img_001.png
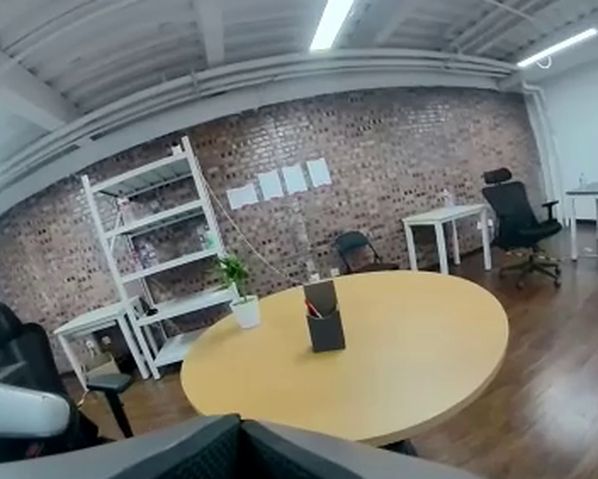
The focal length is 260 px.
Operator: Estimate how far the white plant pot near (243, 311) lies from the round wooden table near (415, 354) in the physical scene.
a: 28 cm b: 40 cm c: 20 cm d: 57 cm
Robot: d: 57 cm
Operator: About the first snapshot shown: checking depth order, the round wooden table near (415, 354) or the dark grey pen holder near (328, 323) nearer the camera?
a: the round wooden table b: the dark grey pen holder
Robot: a: the round wooden table
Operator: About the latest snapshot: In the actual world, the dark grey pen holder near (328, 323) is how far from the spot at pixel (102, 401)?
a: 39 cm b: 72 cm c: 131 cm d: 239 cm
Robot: d: 239 cm
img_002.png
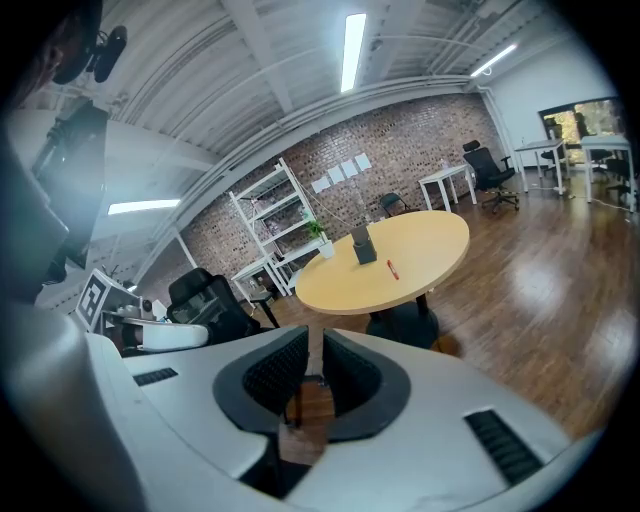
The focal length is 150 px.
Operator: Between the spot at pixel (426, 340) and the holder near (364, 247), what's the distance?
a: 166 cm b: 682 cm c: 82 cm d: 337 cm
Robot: c: 82 cm
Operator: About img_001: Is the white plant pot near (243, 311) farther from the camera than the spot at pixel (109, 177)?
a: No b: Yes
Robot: a: No
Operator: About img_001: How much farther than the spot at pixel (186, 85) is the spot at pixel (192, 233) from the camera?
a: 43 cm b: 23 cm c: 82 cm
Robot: a: 43 cm
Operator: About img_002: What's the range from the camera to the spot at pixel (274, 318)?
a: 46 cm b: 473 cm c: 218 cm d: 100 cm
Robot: d: 100 cm
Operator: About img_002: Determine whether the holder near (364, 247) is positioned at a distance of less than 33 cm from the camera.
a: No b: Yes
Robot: a: No
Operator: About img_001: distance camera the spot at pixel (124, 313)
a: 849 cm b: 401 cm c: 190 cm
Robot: c: 190 cm
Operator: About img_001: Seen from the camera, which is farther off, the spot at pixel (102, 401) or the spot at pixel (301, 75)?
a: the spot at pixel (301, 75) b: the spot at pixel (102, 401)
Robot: a: the spot at pixel (301, 75)
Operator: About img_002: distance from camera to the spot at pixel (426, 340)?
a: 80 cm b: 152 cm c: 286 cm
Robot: a: 80 cm
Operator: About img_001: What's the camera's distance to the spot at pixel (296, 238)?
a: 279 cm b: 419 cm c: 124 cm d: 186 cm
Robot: a: 279 cm
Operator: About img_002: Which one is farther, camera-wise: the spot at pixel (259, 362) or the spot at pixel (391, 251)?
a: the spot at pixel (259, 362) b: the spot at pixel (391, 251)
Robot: b: the spot at pixel (391, 251)
